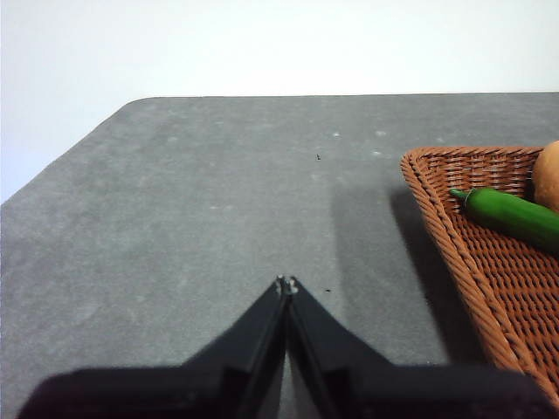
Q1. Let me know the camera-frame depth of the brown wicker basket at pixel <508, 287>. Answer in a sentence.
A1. Seen from the camera, the brown wicker basket at pixel <508, 287> lies at a depth of 11.2 inches.

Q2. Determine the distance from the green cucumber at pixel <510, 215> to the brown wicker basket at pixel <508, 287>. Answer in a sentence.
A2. Taking depth into account, the green cucumber at pixel <510, 215> and the brown wicker basket at pixel <508, 287> are 2.7 inches apart.

